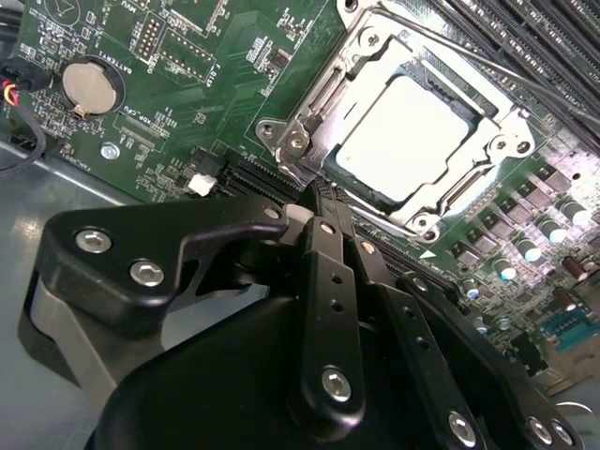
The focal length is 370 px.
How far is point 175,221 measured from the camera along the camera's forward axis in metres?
0.086

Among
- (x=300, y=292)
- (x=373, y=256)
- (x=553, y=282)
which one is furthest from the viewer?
(x=553, y=282)

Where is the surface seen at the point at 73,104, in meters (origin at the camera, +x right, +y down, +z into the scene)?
(-0.089, -0.047, 0.146)

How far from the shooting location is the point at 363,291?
10.5 centimetres

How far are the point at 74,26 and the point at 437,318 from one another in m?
0.160

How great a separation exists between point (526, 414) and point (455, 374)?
0.065ft

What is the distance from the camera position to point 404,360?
0.077 m

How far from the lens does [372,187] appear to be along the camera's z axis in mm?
160

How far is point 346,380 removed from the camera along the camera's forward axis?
6.5 cm

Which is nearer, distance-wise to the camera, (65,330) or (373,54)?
(65,330)

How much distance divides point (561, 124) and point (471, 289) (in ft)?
0.288

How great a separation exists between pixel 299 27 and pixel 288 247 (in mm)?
82

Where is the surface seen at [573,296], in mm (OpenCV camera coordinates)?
(150, 40, 200)

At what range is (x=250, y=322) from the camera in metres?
0.076

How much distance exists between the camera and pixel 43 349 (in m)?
0.077

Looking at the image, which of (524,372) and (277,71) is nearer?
(277,71)

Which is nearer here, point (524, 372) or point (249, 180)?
point (249, 180)

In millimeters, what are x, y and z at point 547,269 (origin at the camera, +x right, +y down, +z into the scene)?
(131, 24, 194)

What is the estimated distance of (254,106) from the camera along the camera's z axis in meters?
0.150

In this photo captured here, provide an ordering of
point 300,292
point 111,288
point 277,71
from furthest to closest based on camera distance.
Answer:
point 277,71
point 300,292
point 111,288

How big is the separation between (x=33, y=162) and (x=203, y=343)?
0.455 ft

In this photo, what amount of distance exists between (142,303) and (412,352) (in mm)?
55

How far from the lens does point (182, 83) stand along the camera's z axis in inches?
5.74
